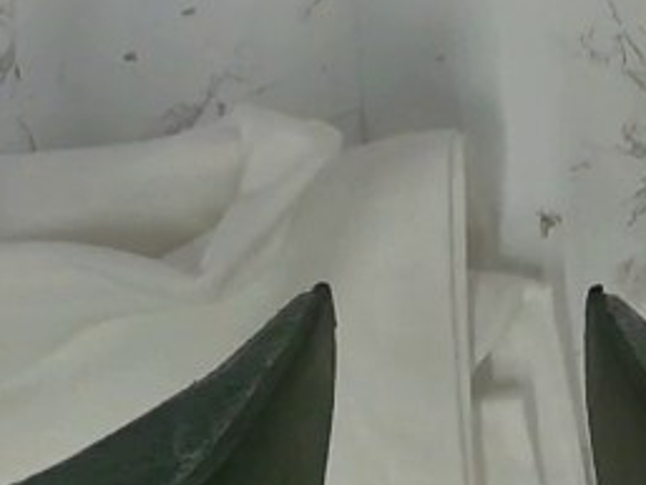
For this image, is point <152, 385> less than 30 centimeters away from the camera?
Yes
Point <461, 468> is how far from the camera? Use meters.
0.277 meters
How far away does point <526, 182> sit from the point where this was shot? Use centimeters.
29.2 centimeters
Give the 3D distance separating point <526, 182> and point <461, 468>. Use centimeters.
8.6 centimeters
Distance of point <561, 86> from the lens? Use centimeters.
28.9 centimeters
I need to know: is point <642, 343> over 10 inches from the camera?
No
